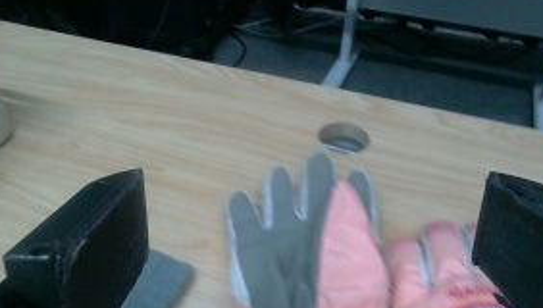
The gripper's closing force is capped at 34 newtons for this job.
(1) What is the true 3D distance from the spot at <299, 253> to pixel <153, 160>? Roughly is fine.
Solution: roughly 7 in
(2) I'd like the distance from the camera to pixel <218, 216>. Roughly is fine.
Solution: roughly 13 in
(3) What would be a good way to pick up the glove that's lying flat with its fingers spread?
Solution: Pinch a fold of its soft fabric gently and lift it straight up.
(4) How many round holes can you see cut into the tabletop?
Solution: One hole
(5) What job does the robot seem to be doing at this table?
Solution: Picking up or sorting gloves
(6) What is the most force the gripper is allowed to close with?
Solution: The gripper may close with at most 34 newtons of force.
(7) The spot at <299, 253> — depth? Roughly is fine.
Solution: roughly 10 in
